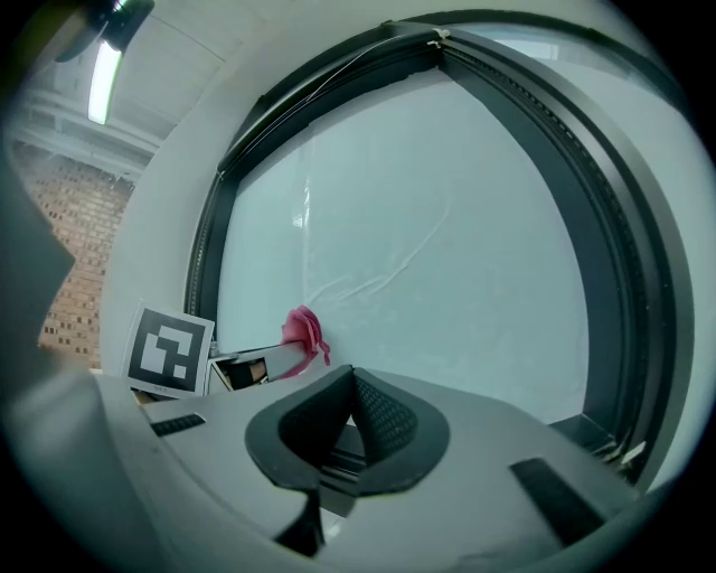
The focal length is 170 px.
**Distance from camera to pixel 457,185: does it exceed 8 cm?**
yep

